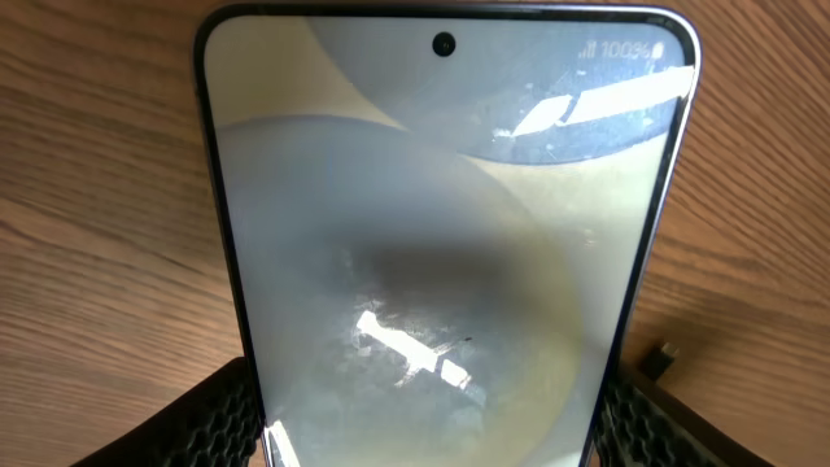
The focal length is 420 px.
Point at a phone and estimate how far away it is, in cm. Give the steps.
Position in the image: (442, 140)
Opposite edges: (223, 235), (652, 235)
Span in the image = 652 − 223 = 429 px
Real span ≈ 7.5 cm
Distance = focal length × real span ÷ span in the image = 420 × 7.5 ÷ 429 = 7.3 cm
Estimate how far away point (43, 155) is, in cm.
14.7
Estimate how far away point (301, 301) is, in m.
0.081
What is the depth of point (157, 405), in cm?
20.4
